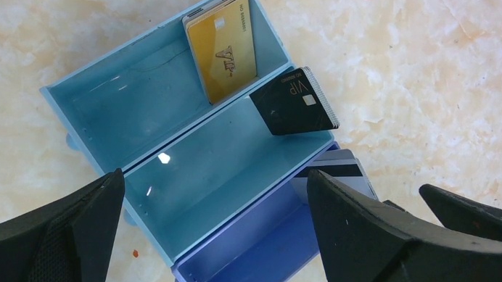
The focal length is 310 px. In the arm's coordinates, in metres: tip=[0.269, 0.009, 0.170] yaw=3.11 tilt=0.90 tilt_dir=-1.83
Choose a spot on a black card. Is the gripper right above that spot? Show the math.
Black card: pixel (289, 101)
Going straight down, the gripper lands at: (171, 158)
Gap right in the image: about 0.091 m
Gap up in the image: about 0.051 m
Image right, in the arm's axes = (cos(yaw), sin(yaw)) = (cos(3.11), sin(3.11)) = (-1.000, 0.032)
Image up, in the arm's axes = (-sin(yaw), cos(yaw)) = (-0.032, -1.000)
Move = gap right * image right + gap up * image up = 0.091 * (-1.000, 0.032) + 0.051 * (-0.032, -1.000) = (-0.093, -0.048) m
New position = tip + move = (0.269, 0.009) + (-0.093, -0.048) = (0.176, -0.039) m
Length of the move = sqrt((-0.093)^2 + (-0.048)^2) = 0.105 m
Lined up (within 0.02 m)? 0.105 >= 0.02, so no
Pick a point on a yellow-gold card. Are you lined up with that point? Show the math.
Yellow-gold card: pixel (219, 30)
Going straight down, the gripper lands at: (171, 158)
Gap right in the image: about 0.029 m
Gap up in the image: about 0.103 m
Image right, in the arm's axes = (cos(yaw), sin(yaw)) = (cos(3.11), sin(3.11)) = (-1.000, 0.032)
Image up, in the arm's axes = (-sin(yaw), cos(yaw)) = (-0.032, -1.000)
Move = gap right * image right + gap up * image up = 0.029 * (-1.000, 0.032) + 0.103 * (-0.032, -1.000) = (-0.032, -0.102) m
New position = tip + move = (0.269, 0.009) + (-0.032, -0.102) = (0.237, -0.093) m
Length of the move = sqrt((-0.032)^2 + (-0.102)^2) = 0.107 m
Lined up (within 0.02 m)? 0.107 >= 0.02, so no
